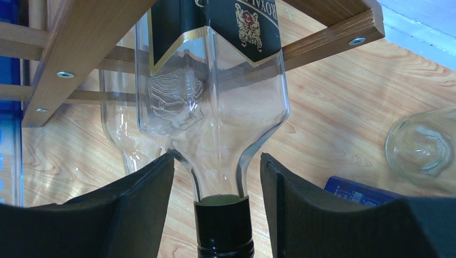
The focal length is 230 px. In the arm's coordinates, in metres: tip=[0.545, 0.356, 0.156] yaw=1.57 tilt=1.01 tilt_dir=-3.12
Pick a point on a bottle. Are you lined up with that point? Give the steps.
Bottle: pixel (214, 107)
Going straight down, the gripper lands at: (216, 157)
Gap right in the image ≈ 0.003 m
Gap up in the image ≈ 0.021 m
Image right, in the arm's axes = (cos(yaw), sin(yaw)) = (cos(1.57), sin(1.57)) = (0.001, 1.000)
Image up, in the arm's axes = (-sin(yaw), cos(yaw)) = (-1.000, 0.001)
Move = gap right × image right + gap up × image up = 0.003 × (0.001, 1.000) + 0.021 × (-1.000, 0.001) = (-0.021, 0.003) m
Goal = tip + move = (0.545, 0.356) + (-0.021, 0.003) = (0.524, 0.359) m
Distance to move = √((-0.021)² + 0.003²) = 0.021 m
Lined up (within 0.02 m)? 0.021 ≥ 0.02, so no
